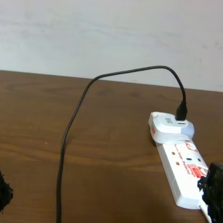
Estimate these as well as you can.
### Which way should the end effector shift to line up with the charger at column 170, row 124, left or right? Answer in a sentence.
To bring the tool in line with the charger at column 170, row 124, nudge it right.

### Should the end effector go left or right so it's aligned with the socket at column 186, row 167? Answer in a sentence.
With the gripper as reference, the socket at column 186, row 167 sits to the right.

### Is the gripper going to be short of the charger at column 170, row 124 even after moving 10 cm in the direction it points?
yes

